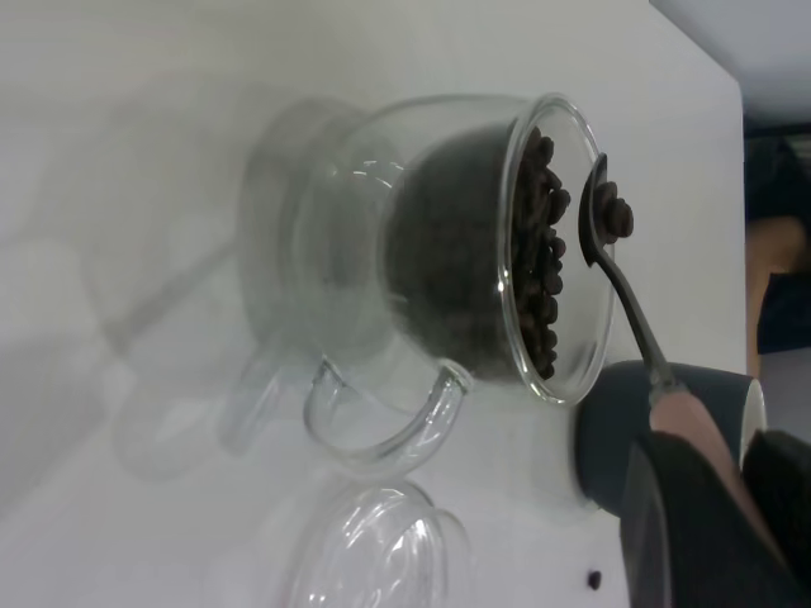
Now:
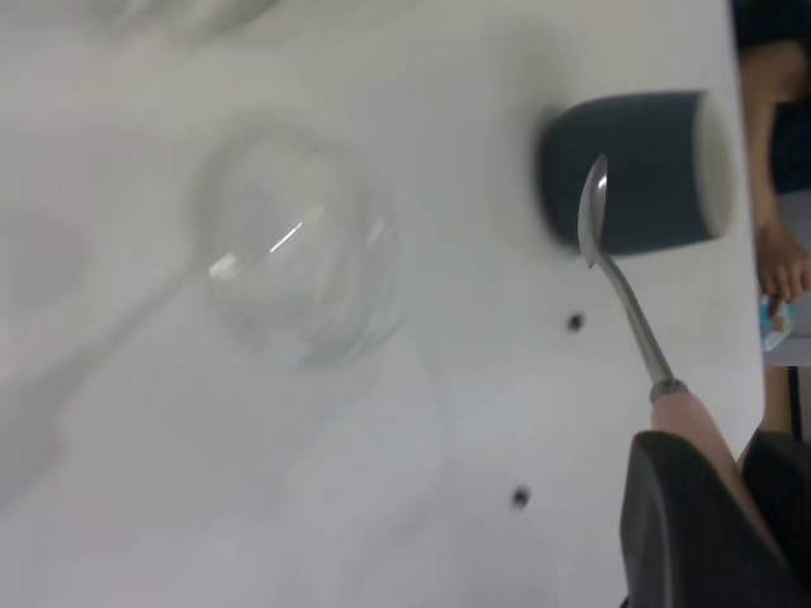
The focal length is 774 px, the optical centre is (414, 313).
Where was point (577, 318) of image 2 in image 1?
[594, 577]
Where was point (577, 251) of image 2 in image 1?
[599, 501]
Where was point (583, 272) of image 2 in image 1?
[603, 520]
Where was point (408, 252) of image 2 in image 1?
[453, 561]
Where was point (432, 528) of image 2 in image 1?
out of view
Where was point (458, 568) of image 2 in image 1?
out of view
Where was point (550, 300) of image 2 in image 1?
[573, 561]
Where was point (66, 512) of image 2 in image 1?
out of view
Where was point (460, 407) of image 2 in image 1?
out of view
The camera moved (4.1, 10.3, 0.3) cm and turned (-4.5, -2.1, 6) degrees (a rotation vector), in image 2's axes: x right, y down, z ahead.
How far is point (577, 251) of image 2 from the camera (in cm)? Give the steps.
Match in image 1: (599, 501)
Lens distortion: small
With the camera's turn undone = (599, 501) rotated by (4.5, 2.1, -6) degrees = (642, 418)
Disparity in y = 418 - 251 = 167 px
Pixels from centre = 418 - 313 = 105 px
Depth = (focal length · move down - pixels from centre · move ahead) / disparity = (774 · 10.3 - 105 · 0.3) / 167 = (7972.2 - 31.5) / 167 = 7940.7 / 167 = 47.5 cm
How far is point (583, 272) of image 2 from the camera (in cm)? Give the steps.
Match in image 1: (603, 520)
Lens distortion: small
With the camera's turn undone = (603, 520) rotated by (4.5, 2.1, -6) degrees = (647, 436)
Disparity in y = 436 - 272 = 164 px
Pixels from centre = 436 - 313 = 123 px
Depth = (focal length · move down - pixels from centre · move ahead) / disparity = (774 · 10.3 - 123 · 0.3) / 164 = (7972.2 - 36.9) / 164 = 7935.3 / 164 = 48.4 cm
